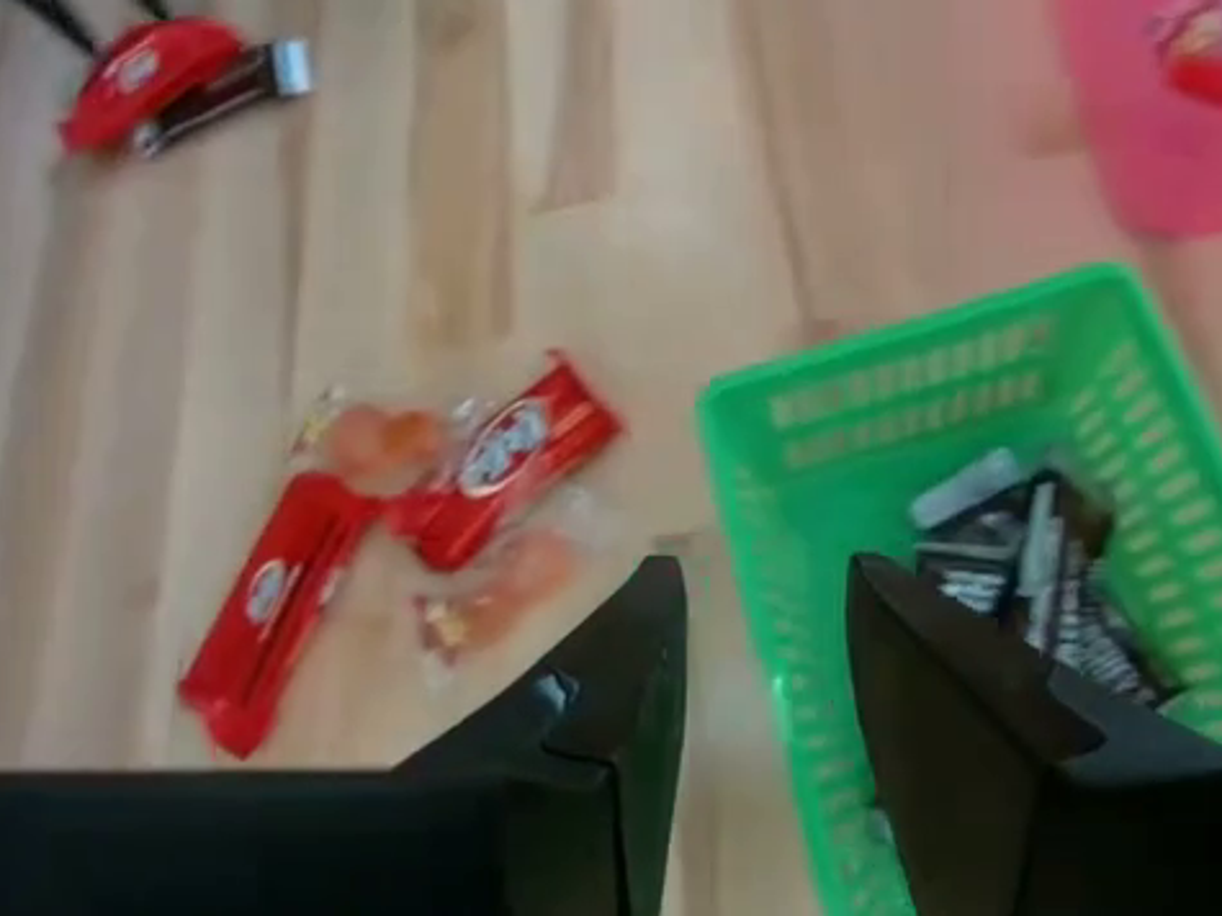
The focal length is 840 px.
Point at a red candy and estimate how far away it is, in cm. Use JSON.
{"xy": [551, 428], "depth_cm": 26.6}
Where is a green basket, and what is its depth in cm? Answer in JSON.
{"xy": [1045, 369], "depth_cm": 23.1}
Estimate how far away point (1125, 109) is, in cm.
23.4
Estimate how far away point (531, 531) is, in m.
0.263
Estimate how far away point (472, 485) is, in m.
0.264
